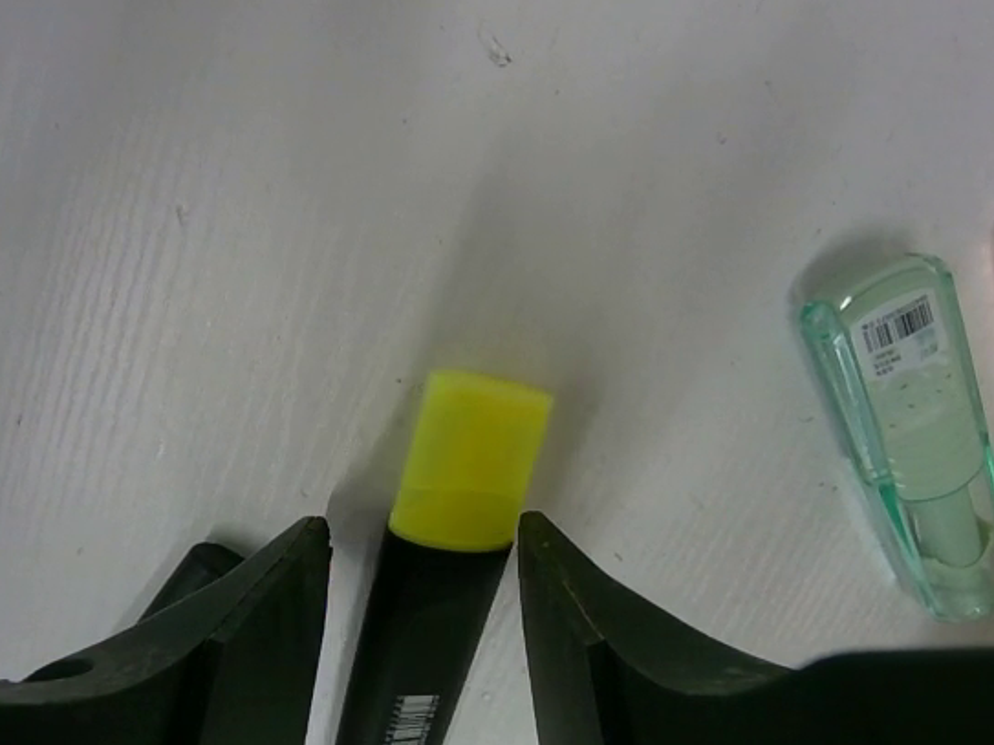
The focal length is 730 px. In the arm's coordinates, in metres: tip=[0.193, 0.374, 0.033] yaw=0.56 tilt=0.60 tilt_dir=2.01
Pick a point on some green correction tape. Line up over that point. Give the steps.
Green correction tape: at (912, 442)
Spot straight below the gripper: (423, 530)
Offset right in the picture: about 0.097 m
Offset up in the picture: about 0.018 m
Picture right, in the arm's axes = (cos(yaw), sin(yaw)) = (cos(0.56), sin(0.56)) = (0.847, 0.531)
Picture up, in the arm's axes = (-sin(yaw), cos(yaw)) = (-0.531, 0.847)
Move = offset right * picture right + offset up * picture up = 0.097 * (0.847, 0.531) + 0.018 * (-0.531, 0.847) = (0.073, 0.067) m
Goal = tip + move = (0.193, 0.374) + (0.073, 0.067) = (0.266, 0.441) m
Distance to move = sqrt(0.073^2 + 0.067^2) = 0.099 m
Lined up before moving (within 0.02 m)? 0.099 >= 0.02, so no
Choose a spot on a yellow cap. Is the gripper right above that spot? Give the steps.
Yellow cap: at (471, 462)
Spot straight below the gripper: (423, 530)
Offset right in the picture: about 0.009 m
Offset up in the picture: about 0.017 m
Picture right, in the arm's axes = (cos(yaw), sin(yaw)) = (cos(0.56), sin(0.56)) = (0.847, 0.531)
Picture up, in the arm's axes = (-sin(yaw), cos(yaw)) = (-0.531, 0.847)
Move = offset right * picture right + offset up * picture up = 0.009 * (0.847, 0.531) + 0.017 * (-0.531, 0.847) = (-0.001, 0.019) m
Goal = tip + move = (0.193, 0.374) + (-0.001, 0.019) = (0.192, 0.393) m
Distance to move = sqrt((-0.001)^2 + 0.019^2) = 0.019 m
Lined up (within 0.02 m)? 0.019 < 0.02, so yes
